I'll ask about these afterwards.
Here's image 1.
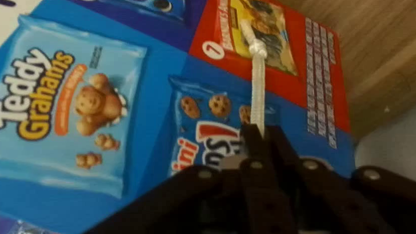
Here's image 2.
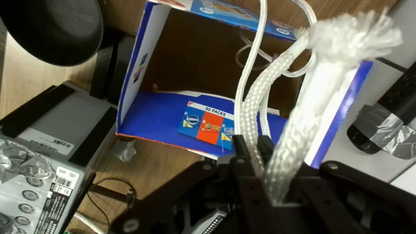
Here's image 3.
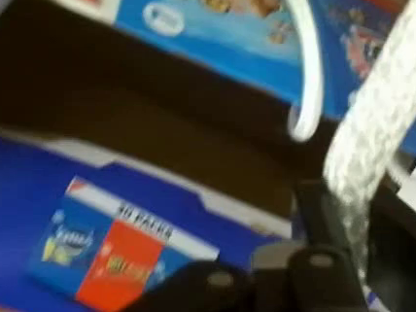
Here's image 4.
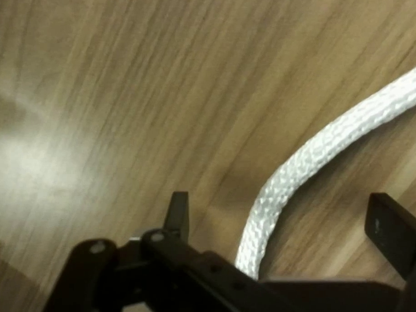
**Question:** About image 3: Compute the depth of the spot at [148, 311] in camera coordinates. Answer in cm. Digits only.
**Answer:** 11.2

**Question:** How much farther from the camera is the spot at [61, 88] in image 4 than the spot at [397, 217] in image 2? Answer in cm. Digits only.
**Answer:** 8.5

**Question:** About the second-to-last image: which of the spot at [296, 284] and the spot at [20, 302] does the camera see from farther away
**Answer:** spot at [20, 302]

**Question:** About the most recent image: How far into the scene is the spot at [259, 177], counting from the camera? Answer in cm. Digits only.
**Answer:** 17.0

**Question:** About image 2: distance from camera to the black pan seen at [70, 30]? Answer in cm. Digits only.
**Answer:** 44.7

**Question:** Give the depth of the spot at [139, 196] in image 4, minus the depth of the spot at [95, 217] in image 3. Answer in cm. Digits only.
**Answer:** -15.0

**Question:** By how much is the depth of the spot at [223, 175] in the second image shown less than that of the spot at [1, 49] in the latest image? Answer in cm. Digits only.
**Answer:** 5.9

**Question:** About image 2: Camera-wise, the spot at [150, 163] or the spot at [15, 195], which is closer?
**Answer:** spot at [15, 195]

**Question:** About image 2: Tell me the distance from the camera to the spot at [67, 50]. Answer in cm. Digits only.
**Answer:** 44.4

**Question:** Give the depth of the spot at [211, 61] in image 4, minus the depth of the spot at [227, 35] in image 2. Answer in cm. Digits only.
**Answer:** -29.1

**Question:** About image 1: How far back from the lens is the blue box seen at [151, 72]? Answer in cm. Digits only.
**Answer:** 18.1

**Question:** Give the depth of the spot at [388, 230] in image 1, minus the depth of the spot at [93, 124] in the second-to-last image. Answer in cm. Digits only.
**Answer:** -29.0

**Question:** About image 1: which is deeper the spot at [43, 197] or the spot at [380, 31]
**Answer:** spot at [380, 31]

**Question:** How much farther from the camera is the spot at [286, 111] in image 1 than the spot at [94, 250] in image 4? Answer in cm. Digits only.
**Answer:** 10.5

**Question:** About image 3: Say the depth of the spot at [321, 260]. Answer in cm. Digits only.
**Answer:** 12.7

